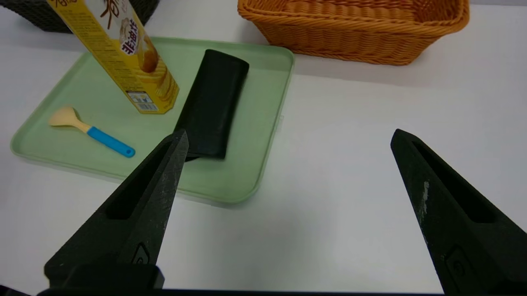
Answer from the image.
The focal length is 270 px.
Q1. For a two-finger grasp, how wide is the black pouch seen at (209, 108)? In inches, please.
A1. 2.6 in or so.

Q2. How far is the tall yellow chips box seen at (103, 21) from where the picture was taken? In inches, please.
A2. It's 10.5 in away.

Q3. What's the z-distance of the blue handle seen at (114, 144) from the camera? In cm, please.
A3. It's 36.3 cm away.

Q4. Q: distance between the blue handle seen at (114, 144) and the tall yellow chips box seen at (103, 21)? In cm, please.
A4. It's about 16.1 cm.

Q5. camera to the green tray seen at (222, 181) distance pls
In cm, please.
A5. Estimated at 33.0 cm.

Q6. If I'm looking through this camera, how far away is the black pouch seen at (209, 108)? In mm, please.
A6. It's roughly 344 mm from the lens.

